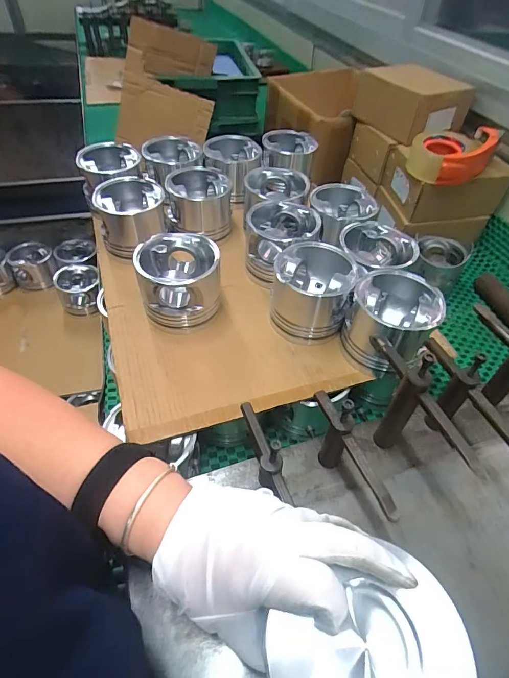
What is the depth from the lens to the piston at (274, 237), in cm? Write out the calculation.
Edge pixels: (269, 200), (269, 284)
Actual span across the line of sight ~ 13.6 cm
Span in pixels = 284 - 200 = 84 px
Focal length ~ 390 px
Depth = focal length * actual span / span in pixels = 390 * 13.6 / 84 = 63.1 cm
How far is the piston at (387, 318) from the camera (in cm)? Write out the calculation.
Edge pixels: (344, 319), (444, 319)
Actual span across the line of sight ~ 13.5 cm
Span in pixels = 444 - 344 = 100 px
Depth = focal length * actual span / span in pixels = 390 * 13.5 / 100 = 52.6 cm
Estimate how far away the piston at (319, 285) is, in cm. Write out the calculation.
Edge pixels: (314, 241), (314, 341)
Actual span across the line of sight ~ 14.2 cm
Span in pixels = 341 - 241 = 100 px
Depth = focal length * actual span / span in pixels = 390 * 14.2 / 100 = 55.4 cm
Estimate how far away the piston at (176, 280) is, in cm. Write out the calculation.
Edge pixels: (176, 232), (176, 329)
Actual span across the line of sight ~ 13.9 cm
Span in pixels = 329 - 232 = 97 px
Depth = focal length * actual span / span in pixels = 390 * 13.9 / 97 = 55.9 cm
